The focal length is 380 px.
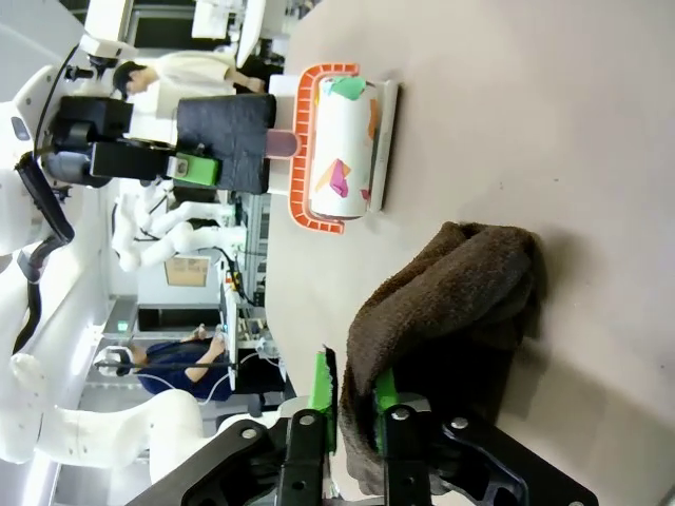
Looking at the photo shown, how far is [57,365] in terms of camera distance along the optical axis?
299.5 cm

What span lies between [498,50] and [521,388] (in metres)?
0.184

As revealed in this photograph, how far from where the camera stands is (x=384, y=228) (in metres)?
0.316

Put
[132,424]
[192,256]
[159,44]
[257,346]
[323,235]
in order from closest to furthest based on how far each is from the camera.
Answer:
1. [323,235]
2. [132,424]
3. [257,346]
4. [192,256]
5. [159,44]

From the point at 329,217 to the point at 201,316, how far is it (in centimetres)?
528.6

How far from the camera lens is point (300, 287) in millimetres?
556

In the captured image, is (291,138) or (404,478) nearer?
(404,478)

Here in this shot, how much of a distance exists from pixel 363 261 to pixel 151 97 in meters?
5.530

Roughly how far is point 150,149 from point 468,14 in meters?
0.268

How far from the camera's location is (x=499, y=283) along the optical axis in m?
0.147

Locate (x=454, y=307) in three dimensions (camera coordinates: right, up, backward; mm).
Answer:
(42, -17, -135)

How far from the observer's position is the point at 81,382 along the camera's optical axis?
139.54 inches

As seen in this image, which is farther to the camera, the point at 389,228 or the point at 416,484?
the point at 389,228

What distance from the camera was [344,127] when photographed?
0.274 m

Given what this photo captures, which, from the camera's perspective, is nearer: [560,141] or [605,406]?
[605,406]

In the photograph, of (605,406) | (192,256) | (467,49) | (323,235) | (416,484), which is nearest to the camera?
(416,484)

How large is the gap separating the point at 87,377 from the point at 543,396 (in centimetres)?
481.6

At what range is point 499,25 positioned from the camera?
18.0 centimetres

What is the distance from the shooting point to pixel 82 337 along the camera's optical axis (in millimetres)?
3849

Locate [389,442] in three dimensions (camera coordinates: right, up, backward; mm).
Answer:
(13, -45, -87)

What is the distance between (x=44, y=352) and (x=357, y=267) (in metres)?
3.699

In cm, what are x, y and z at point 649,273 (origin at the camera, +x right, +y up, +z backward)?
(11.7, -0.5, -11.2)

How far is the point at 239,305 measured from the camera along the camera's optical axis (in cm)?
215.5
